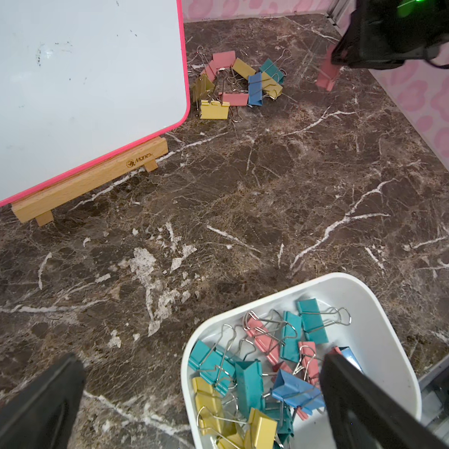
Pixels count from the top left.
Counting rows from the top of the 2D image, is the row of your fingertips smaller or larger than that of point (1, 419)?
smaller
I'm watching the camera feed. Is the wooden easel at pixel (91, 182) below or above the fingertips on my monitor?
above
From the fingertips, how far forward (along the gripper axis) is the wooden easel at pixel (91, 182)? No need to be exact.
22 cm
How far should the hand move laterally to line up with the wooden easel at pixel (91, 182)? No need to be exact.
left: 13 cm
